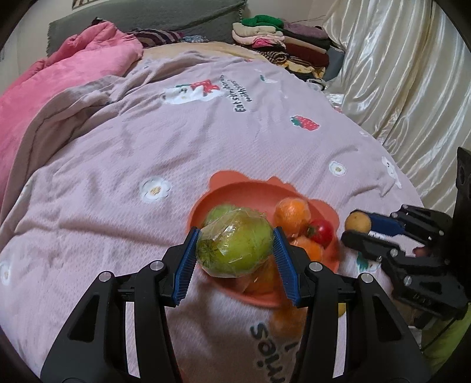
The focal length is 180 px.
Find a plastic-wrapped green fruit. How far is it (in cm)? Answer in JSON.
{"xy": [236, 242], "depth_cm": 9.2}
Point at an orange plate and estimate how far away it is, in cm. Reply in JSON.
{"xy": [229, 186], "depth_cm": 19.6}
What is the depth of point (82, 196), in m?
0.143
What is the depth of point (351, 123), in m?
0.454
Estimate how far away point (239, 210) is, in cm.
10.7
